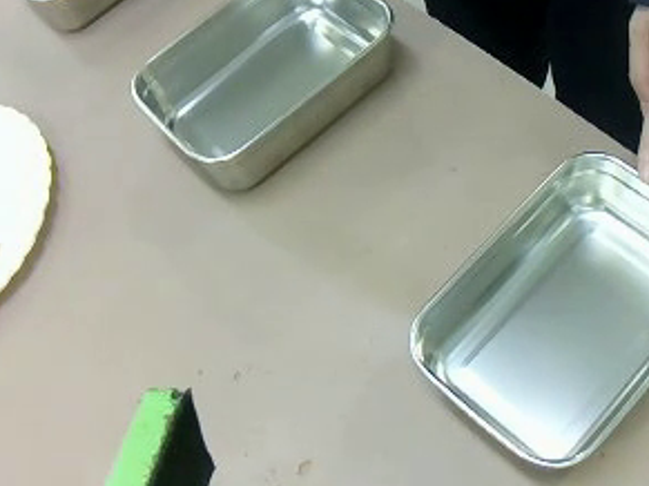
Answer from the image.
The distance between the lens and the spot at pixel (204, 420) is 51.1cm.
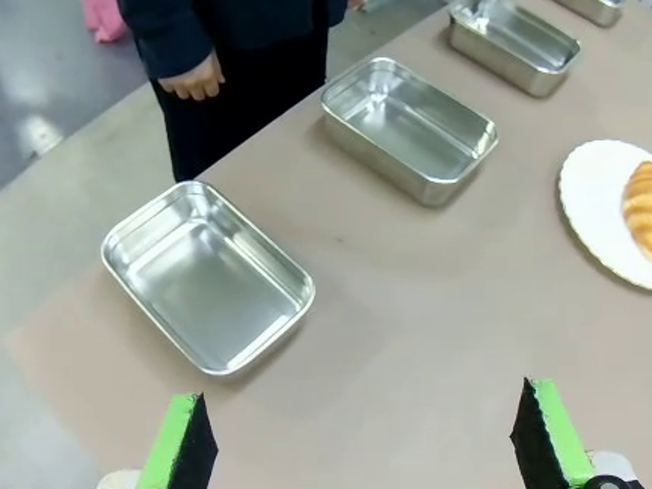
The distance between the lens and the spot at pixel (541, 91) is 70.0cm.
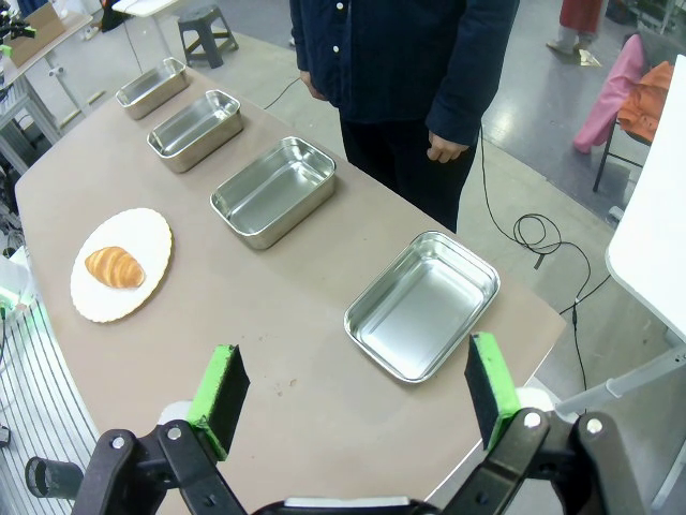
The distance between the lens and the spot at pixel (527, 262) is 147.4cm.
